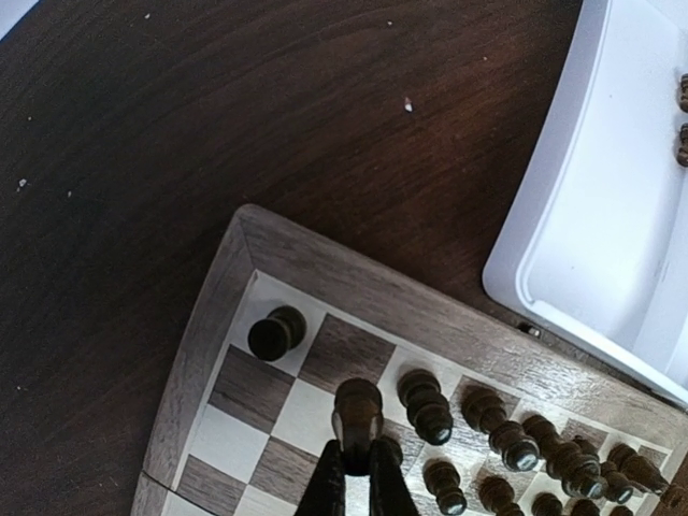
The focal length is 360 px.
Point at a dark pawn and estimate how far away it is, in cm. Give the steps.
Pixel: (275, 333)
Endpoints: (267, 318), (289, 350)
Span in the image = sqrt((289 - 267)^2 + (350 - 318)^2) = 39 px
Actual span: about 1.2 cm
Depth = focal length * actual span / span in the image = 360 * 1.2 / 39 = 11.1 cm
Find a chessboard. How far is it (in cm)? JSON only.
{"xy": [242, 430], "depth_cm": 14.1}
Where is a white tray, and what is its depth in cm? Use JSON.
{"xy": [588, 260], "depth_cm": 15.9}
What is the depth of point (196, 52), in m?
0.167
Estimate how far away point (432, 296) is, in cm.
14.1
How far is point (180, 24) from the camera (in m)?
0.168
